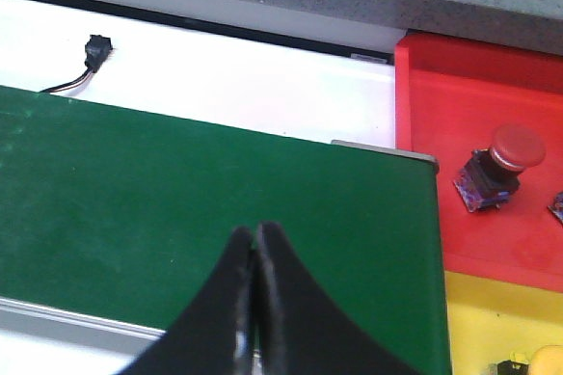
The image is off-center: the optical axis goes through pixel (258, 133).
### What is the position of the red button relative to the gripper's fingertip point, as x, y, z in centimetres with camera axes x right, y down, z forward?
(18.4, -2.1, 22.0)

